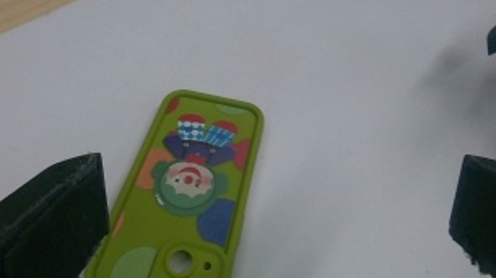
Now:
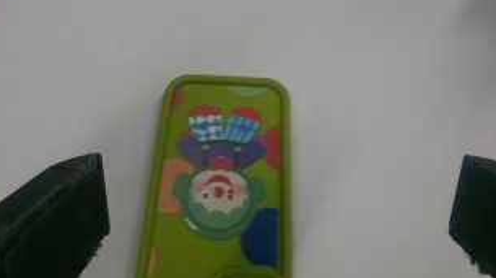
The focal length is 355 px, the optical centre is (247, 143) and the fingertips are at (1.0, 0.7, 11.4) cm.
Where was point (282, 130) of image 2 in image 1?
[252, 143]
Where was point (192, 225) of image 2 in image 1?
[160, 200]
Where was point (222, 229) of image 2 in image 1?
[184, 208]
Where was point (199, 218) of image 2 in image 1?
[167, 196]
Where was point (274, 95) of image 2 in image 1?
[251, 116]
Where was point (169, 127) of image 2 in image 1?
[160, 125]
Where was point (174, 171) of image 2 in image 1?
[156, 158]
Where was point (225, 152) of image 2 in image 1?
[201, 151]
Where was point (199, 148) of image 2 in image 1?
[181, 145]
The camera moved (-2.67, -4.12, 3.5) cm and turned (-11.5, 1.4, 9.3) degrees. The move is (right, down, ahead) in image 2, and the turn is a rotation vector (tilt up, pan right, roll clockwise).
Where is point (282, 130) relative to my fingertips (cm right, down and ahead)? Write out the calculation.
In image 1: (252, 143)
Lens distortion: small
Corrected for the turn = (252, 143) rotated by (11.5, -1.4, -9.3) degrees = (237, 71)
Shift in y = 71 - 130 = -59 px
Pixels from centre = 71 - 143 = -72 px
Depth = (focal length * move down - pixels from centre * move ahead) / shift = (355 * (-4.12) - (-72) * 3.5) / (-59) = (-1462.6 - (-252)) / (-59) = -1210.6 / (-59) = 20.5 cm
Right of the camera = (x - centre x) * depth / focal length = (282 - 247) * 20.5 / 355 = 2.0 cm
Down from the camera = (y - centre y) * depth / focal length = (130 - 143) * 20.5 / 355 = -0.8 cm
From the fingertips = (right, down, depth) - fingertips = (2.0, -0.8, 20.5) - (1.0, 0.7, 11.4) = (1.0, -1.5, 9.1) cm
Between the fingers? no
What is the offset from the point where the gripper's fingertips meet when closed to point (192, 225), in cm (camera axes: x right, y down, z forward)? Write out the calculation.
In image 1: (160, 200)
Lens distortion: small
Corrected for the turn = (160, 200) rotated by (11.5, -1.4, -9.3) degrees = (157, 143)
Shift in y = 143 - 225 = -82 px
Pixels from centre = 143 - 143 = 0 px
Depth = (focal length * move down - pixels from centre * move ahead) / shift = (355 * (-4.12) - 0 * 3.5) / (-82) = (-1462.6 - 0) / (-82) = -1462.6 / (-82) = 17.8 cm
Right of the camera = (x - centre x) * depth / focal length = (192 - 247) * 17.8 / 355 = -2.8 cm
Down from the camera = (y - centre y) * depth / focal length = (225 - 143) * 17.8 / 355 = 4.1 cm
From the fingertips = (right, down, depth) - fingertips = (-2.8, 4.1, 17.8) - (1.0, 0.7, 11.4) = (-3.8, 3.4, 6.4) cm
Between the fingers? no
